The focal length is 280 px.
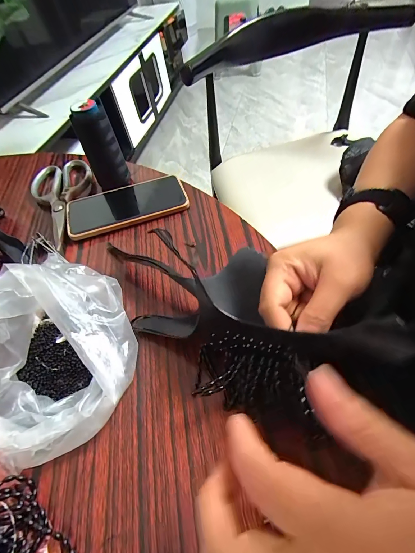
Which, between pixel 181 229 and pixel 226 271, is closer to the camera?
pixel 226 271

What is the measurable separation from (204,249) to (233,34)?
700 millimetres

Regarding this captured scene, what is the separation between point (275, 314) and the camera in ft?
0.676

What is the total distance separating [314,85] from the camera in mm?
2232

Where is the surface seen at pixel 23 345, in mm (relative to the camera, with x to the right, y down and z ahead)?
(-161, 61, 248)

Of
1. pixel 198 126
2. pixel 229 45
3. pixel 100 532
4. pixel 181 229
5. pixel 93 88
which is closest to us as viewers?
pixel 100 532

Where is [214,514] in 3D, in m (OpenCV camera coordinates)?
(0.003, 0.104, 0.124)

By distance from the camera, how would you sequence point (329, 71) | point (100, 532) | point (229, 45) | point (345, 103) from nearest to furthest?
point (100, 532) < point (229, 45) < point (345, 103) < point (329, 71)

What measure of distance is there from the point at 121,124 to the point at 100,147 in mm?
1315

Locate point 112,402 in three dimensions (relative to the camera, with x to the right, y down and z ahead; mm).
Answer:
(-73, 96, 215)

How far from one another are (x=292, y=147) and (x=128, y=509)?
985 millimetres

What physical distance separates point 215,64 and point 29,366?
76.4 cm

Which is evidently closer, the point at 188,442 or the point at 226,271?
the point at 188,442

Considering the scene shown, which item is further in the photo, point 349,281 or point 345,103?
point 345,103

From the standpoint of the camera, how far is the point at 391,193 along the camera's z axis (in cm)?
25.8

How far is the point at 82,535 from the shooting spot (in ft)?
0.641

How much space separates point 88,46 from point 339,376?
1836 mm

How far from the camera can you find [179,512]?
19.4 cm

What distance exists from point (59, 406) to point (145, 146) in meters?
1.733

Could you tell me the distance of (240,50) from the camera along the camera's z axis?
71.5 cm

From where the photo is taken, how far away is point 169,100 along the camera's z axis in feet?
7.807

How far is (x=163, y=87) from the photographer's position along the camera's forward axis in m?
2.292

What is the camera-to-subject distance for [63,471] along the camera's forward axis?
22.1cm
